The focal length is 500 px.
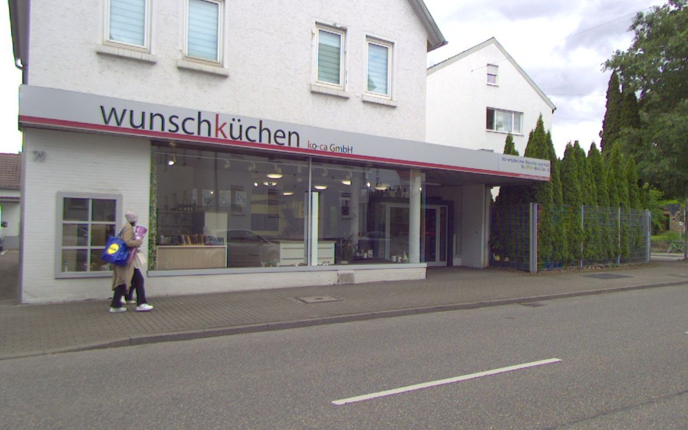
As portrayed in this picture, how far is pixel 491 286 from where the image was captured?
39.0 feet

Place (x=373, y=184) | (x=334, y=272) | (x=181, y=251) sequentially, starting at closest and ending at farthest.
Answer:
(x=181, y=251), (x=334, y=272), (x=373, y=184)

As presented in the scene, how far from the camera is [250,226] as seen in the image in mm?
20208

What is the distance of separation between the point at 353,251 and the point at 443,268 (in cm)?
282

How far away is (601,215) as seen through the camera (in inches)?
713

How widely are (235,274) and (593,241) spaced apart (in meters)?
13.2

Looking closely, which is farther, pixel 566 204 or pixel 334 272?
pixel 566 204

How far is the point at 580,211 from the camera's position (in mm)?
17382

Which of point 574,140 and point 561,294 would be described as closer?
point 561,294

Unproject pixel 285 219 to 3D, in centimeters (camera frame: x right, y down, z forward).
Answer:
(-237, 18, 2063)

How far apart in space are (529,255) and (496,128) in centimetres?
1812

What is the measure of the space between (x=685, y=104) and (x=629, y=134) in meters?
2.56

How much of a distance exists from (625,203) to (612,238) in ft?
6.03

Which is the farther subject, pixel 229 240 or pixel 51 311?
pixel 229 240

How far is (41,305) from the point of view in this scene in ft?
27.7

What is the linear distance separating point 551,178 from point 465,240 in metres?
3.55

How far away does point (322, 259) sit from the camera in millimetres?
12243

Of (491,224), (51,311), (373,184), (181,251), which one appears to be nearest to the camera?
(51,311)

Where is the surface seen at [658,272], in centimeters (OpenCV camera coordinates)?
(973, 173, 1557)

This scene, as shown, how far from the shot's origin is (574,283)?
12721 millimetres

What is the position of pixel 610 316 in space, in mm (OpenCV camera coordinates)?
(4534, 1668, 8559)

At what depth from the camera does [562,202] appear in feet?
56.1

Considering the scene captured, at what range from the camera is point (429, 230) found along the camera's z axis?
1979cm
